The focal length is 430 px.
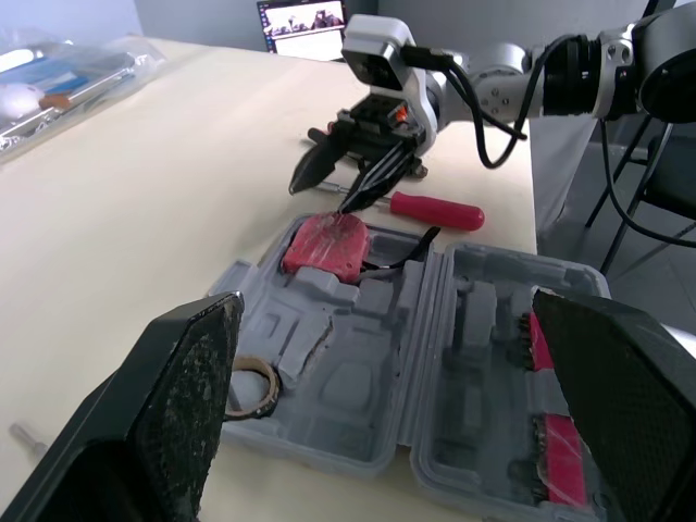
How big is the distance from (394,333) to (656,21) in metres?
0.28

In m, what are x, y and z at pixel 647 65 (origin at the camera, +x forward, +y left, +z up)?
(0.289, -0.201, 0.135)

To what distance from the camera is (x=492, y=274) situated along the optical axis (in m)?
0.32

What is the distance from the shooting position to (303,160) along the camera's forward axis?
0.34 m

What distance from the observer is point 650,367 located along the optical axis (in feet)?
0.21

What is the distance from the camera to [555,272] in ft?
1.06

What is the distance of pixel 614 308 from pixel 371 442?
0.546 ft

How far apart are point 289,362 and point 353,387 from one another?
0.04m

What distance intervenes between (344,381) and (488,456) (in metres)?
0.09

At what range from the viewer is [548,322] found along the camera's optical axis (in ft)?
0.32

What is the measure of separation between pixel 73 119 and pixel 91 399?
1.871ft

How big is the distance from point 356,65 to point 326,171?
0.274ft

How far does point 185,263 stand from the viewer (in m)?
0.33

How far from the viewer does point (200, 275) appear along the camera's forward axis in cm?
31.9

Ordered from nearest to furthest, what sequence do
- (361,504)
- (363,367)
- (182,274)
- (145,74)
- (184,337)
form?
(184,337), (361,504), (363,367), (182,274), (145,74)

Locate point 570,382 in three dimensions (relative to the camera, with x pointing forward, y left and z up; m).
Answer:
(0.088, -0.045, -0.024)

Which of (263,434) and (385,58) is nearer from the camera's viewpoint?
(263,434)

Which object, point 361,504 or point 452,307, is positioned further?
point 452,307

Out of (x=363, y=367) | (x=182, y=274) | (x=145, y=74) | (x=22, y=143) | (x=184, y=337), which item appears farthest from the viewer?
(x=145, y=74)

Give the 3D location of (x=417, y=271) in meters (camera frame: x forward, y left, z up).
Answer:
(0.315, -0.048, -0.005)

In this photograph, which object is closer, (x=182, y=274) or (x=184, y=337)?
(x=184, y=337)

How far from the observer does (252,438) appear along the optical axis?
0.22 metres

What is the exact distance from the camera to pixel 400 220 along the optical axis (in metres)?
0.39
